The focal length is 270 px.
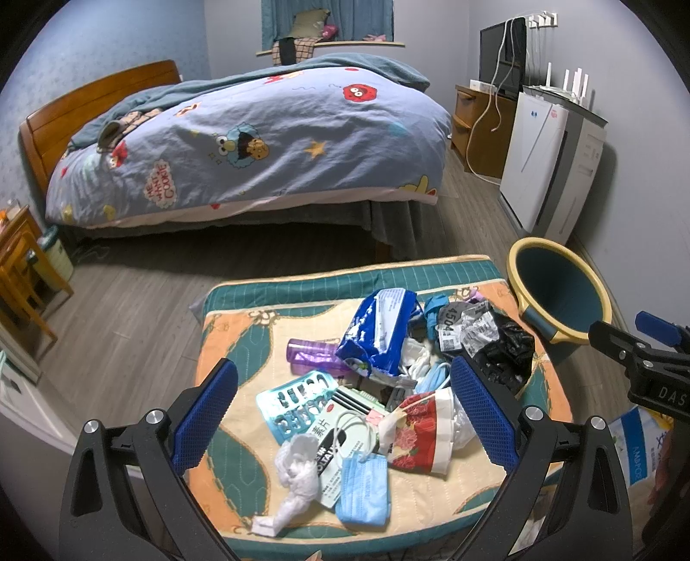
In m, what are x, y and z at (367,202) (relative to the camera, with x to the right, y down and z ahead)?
(0.052, -0.196, 0.605)

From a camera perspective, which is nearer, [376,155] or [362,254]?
[376,155]

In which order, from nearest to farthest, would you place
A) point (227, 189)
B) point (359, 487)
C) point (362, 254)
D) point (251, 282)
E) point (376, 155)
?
point (359, 487) < point (251, 282) < point (376, 155) < point (227, 189) < point (362, 254)

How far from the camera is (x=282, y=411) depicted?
0.28 meters

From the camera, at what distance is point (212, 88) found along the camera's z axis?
69.8 centimetres

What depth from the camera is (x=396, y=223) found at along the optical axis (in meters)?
0.65

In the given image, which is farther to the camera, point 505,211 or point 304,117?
point 505,211

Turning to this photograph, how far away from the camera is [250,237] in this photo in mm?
920

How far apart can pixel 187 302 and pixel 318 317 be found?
554mm

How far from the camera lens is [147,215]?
0.70 m

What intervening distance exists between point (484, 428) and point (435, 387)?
0.21 m

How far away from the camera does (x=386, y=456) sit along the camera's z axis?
23.6 centimetres

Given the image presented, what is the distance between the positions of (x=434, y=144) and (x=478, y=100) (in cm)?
102.0

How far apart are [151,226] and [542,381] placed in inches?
47.67

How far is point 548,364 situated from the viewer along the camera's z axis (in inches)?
11.78

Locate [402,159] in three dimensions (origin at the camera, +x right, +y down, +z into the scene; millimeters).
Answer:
(113, -247, 474)

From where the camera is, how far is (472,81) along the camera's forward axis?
1034 mm

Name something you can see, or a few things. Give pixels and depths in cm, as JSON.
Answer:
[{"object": "face mask", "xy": [365, 490], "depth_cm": 20.1}]
